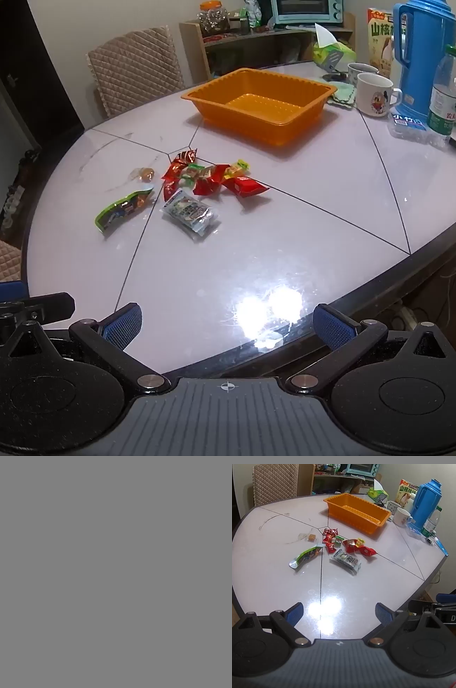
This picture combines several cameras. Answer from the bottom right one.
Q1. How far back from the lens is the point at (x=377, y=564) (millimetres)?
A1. 416 millimetres

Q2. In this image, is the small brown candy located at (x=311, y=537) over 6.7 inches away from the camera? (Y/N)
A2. Y

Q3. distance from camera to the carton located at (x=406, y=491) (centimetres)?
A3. 67.9 centimetres

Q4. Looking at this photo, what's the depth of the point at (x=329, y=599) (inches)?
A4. 12.2 inches

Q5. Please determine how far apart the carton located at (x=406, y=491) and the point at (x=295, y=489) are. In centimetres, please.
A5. 100.6 centimetres

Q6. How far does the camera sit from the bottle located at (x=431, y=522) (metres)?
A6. 0.514 metres

